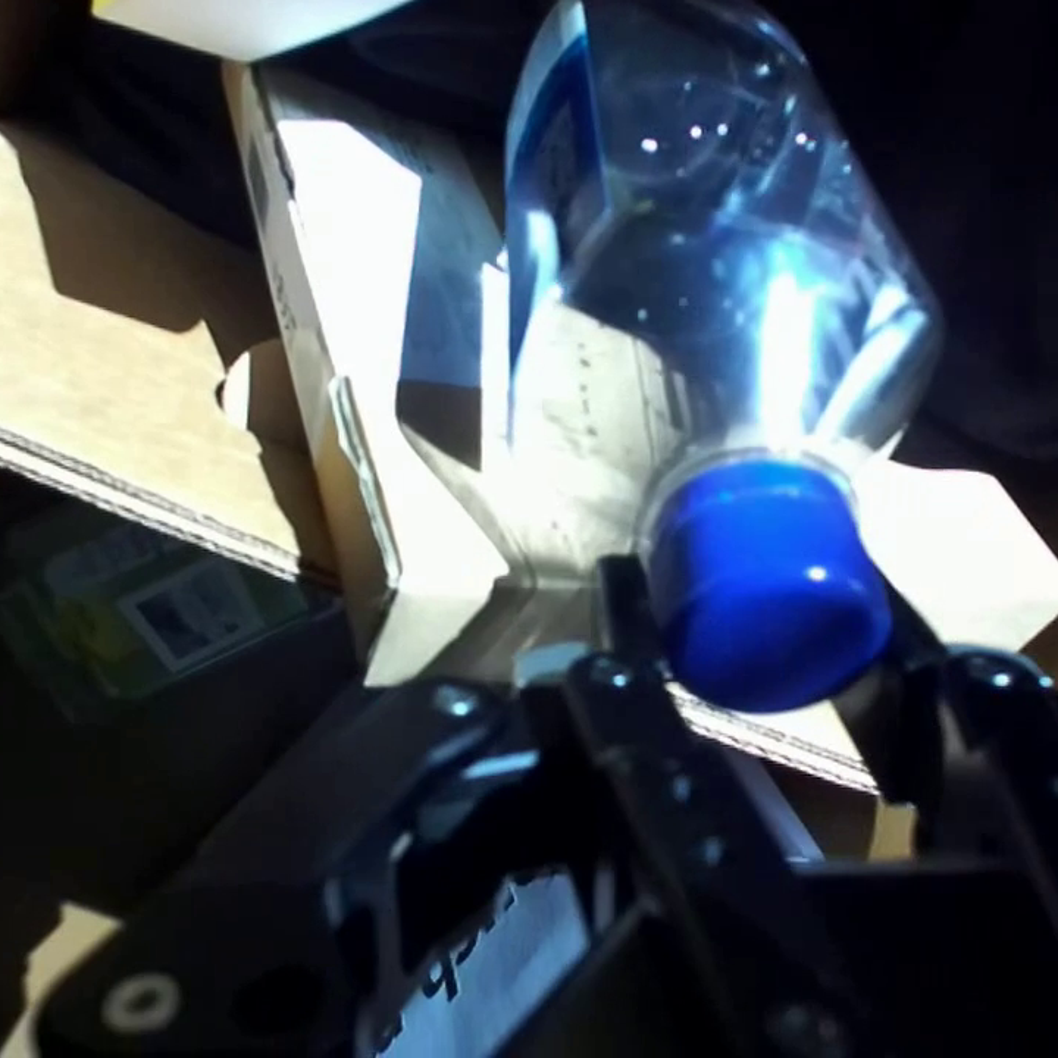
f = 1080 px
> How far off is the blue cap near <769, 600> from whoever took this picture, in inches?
5.4in.
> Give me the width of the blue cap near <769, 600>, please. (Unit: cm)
2.8cm.
